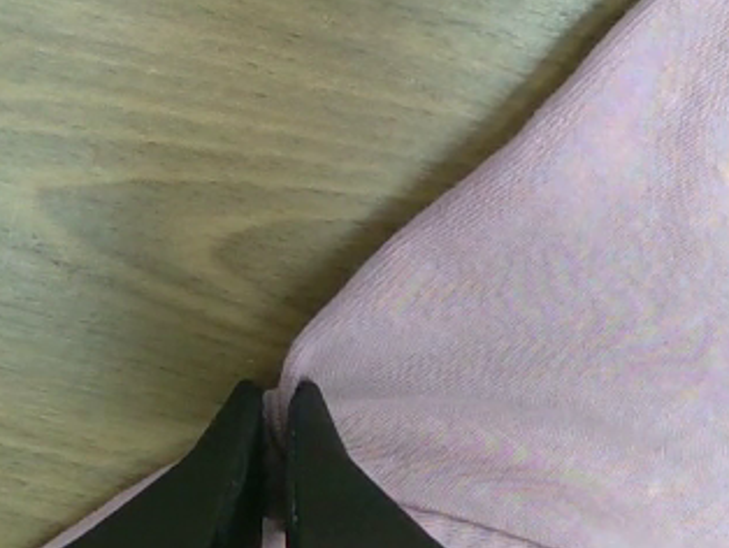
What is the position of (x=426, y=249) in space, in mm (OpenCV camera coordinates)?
(9, -4, 143)

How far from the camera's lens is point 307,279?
5.72 inches

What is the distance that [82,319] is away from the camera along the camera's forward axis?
14.3 centimetres

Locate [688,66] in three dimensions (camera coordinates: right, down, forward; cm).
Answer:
(4.8, -3.1, 13.9)

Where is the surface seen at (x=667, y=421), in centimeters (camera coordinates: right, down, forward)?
(5.3, 2.6, 16.3)

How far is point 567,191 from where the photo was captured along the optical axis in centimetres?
14.3

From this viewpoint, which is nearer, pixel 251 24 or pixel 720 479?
pixel 251 24

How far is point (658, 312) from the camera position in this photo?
0.153 meters

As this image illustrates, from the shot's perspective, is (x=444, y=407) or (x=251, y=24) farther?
(x=444, y=407)

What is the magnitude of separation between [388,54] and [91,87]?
0.143 feet

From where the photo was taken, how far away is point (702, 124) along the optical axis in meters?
0.142

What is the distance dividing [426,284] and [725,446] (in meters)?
0.067

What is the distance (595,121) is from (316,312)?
2.06 inches

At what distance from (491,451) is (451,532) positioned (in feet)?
0.059

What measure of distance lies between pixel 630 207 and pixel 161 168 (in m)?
0.073

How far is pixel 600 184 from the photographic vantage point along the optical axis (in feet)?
0.471

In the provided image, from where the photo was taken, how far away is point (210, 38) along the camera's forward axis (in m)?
0.130

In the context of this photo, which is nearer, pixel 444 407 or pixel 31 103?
pixel 31 103

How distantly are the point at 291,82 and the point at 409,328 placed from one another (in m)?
0.043

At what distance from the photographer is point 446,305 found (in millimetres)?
146

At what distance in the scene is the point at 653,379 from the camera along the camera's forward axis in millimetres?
159
